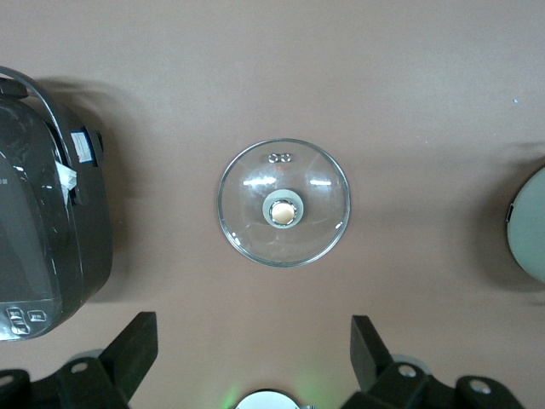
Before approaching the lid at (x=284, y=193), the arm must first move 2.6 centimeters to the right and 5.1 centimeters up.
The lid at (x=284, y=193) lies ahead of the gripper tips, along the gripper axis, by 40.8 centimeters.
